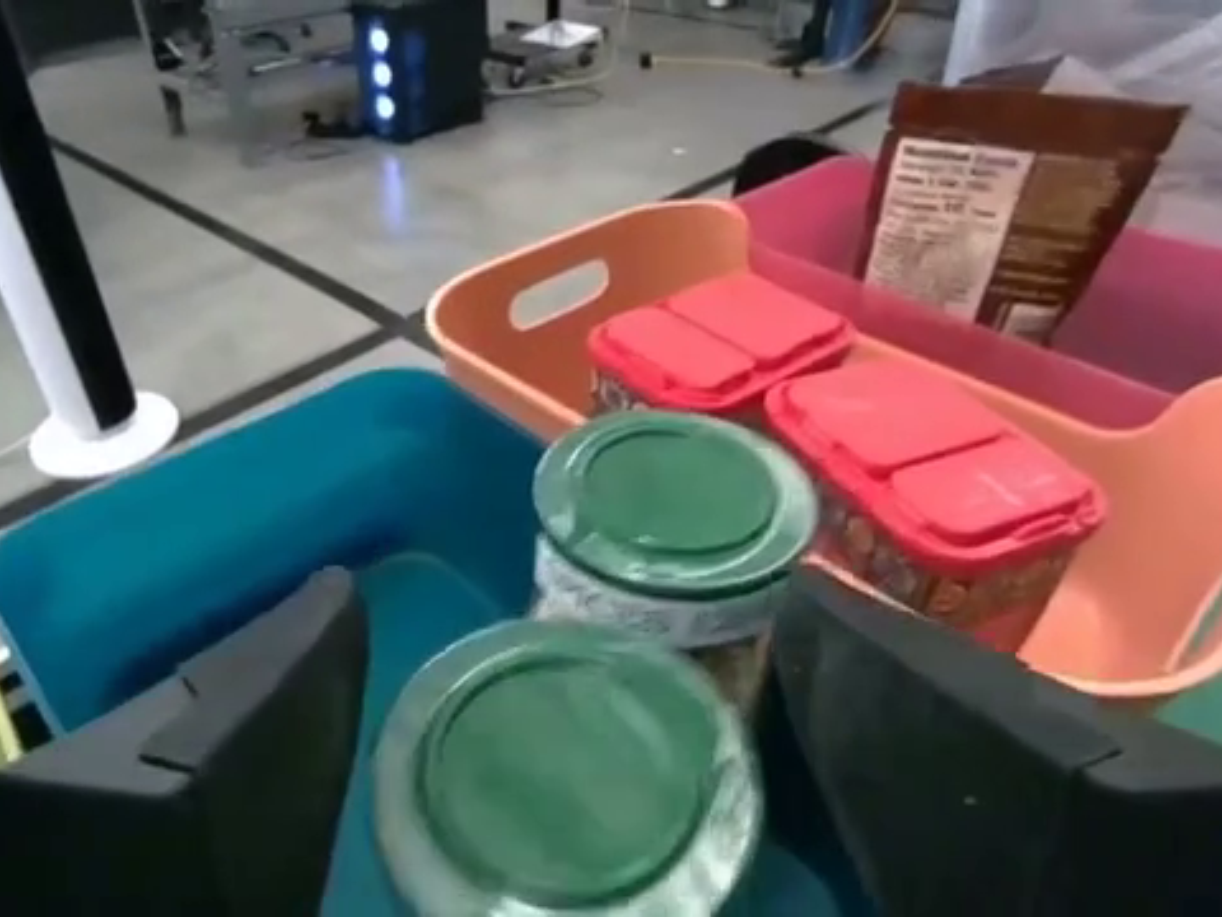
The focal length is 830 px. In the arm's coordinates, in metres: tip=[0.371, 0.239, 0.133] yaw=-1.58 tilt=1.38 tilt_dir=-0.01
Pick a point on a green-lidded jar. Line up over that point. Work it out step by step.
Green-lidded jar: pixel (561, 762)
Going straight down, the gripper lands at: (566, 656)
Error right in the picture ≈ -0.001 m
Error up in the picture ≈ -0.016 m
Picture right, in the arm's axes = (cos(yaw), sin(yaw)) = (cos(-1.58), sin(-1.58)) = (-0.009, -1.000)
Picture up, in the arm's axes = (-sin(yaw), cos(yaw)) = (1.000, -0.009)
Move = error right · picture right + error up · picture up = -0.001 · (-0.009, -1.000) + (-0.016) · (1.000, -0.009) = (-0.016, 0.001) m
Target = tip + move = (0.371, 0.239) + (-0.016, 0.001) = (0.355, 0.240) m
Length of the move = √((-0.016)² + 0.001²) = 0.016 m
Already lined up (within 0.02 m)? 0.016 < 0.02, so yes
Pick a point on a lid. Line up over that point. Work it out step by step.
Lid: pixel (434, 816)
Going straight down, the gripper lands at: (566, 656)
Error right in the picture ≈ -0.017 m
Error up in the picture ≈ -0.023 m
Picture right, in the arm's axes = (cos(yaw), sin(yaw)) = (cos(-1.58), sin(-1.58)) = (-0.009, -1.000)
Picture up, in the arm's axes = (-sin(yaw), cos(yaw)) = (1.000, -0.009)
Move = error right · picture right + error up · picture up = -0.017 · (-0.009, -1.000) + (-0.023) · (1.000, -0.009) = (-0.023, 0.017) m
Target = tip + move = (0.371, 0.239) + (-0.023, 0.017) = (0.348, 0.256) m
Length of the move = √((-0.023)² + 0.017²) = 0.029 m
Already lined up (within 0.02 m)? 0.029 ≥ 0.02, so no
